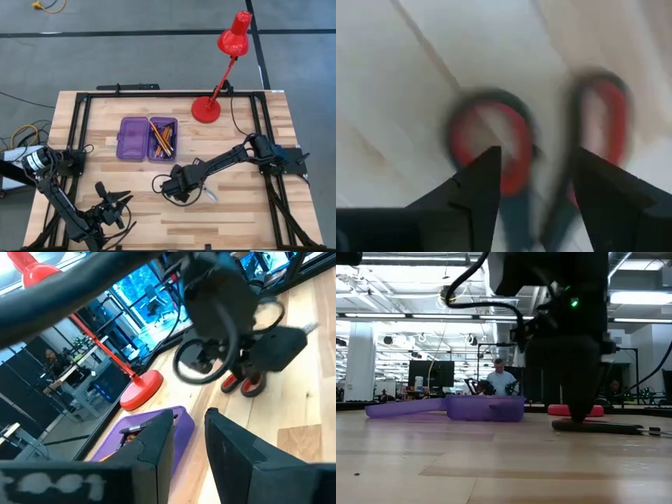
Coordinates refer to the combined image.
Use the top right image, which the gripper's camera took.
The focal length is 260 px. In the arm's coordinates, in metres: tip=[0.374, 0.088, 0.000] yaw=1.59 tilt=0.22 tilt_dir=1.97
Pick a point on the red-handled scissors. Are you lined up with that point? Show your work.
Red-handled scissors: pixel (492, 139)
Spot straight below the gripper: (532, 146)
Error right in the image ≈ -0.018 m
Error up in the image ≈ 0.004 m
Image right, in the arm's axes = (cos(yaw), sin(yaw)) = (cos(1.59), sin(1.59)) = (-0.019, 1.000)
Image up, in the arm's axes = (-sin(yaw), cos(yaw)) = (-1.000, -0.019)
Move = error right × image right + error up × image up = -0.018 × (-0.019, 1.000) + 0.004 × (-1.000, -0.019) = (-0.004, -0.018) m
New position = tip + move = (0.374, 0.088) + (-0.004, -0.018) = (0.370, 0.070) m
Length of the move = √((-0.004)² + (-0.018)²) = 0.018 m
Lined up (within 0.02 m)? 0.018 < 0.02, so yes
